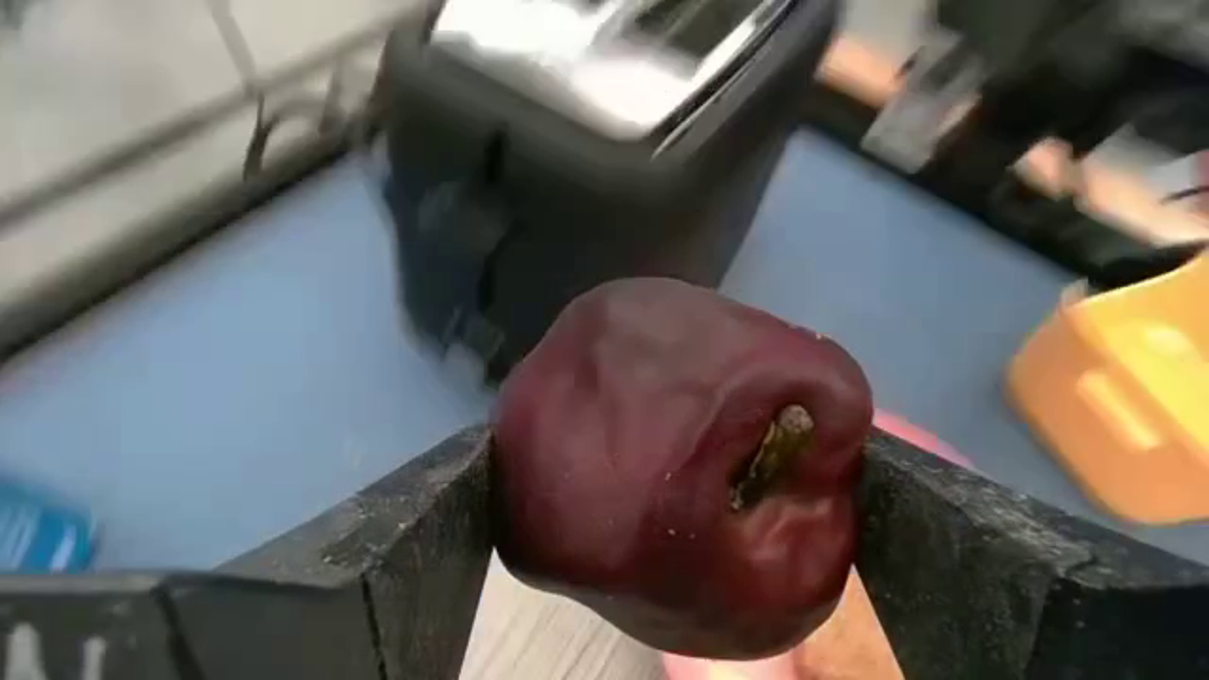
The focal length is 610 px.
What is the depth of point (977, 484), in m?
0.076
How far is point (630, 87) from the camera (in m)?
0.209
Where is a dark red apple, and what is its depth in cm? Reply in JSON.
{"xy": [682, 463], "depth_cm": 7.9}
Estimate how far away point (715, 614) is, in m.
0.082
